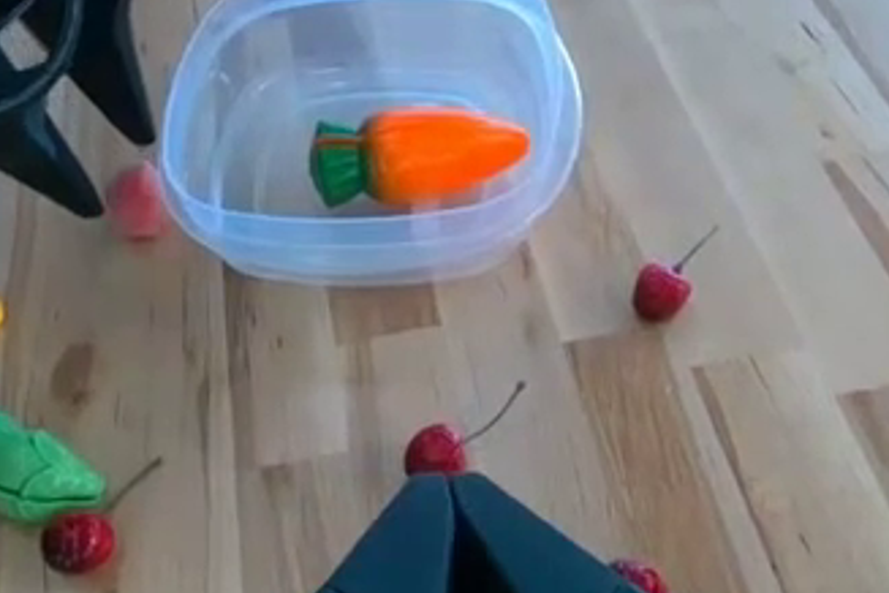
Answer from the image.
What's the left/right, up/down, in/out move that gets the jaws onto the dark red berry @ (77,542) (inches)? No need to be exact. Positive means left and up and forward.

(+4, -4, +7)

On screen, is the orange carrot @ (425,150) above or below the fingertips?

above

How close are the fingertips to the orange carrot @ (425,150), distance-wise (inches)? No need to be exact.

11

